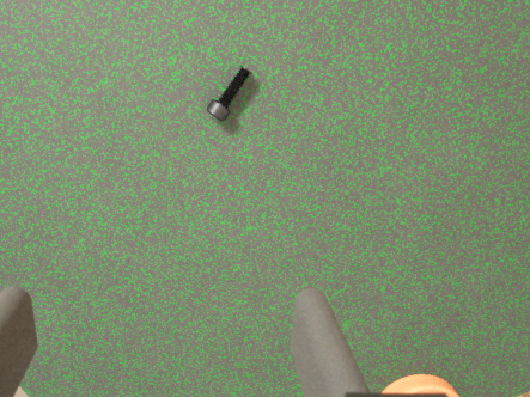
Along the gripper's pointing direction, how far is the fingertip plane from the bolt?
0.283 metres
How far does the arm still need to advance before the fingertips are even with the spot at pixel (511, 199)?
0.296 metres
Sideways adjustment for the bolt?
0.033 metres to the right
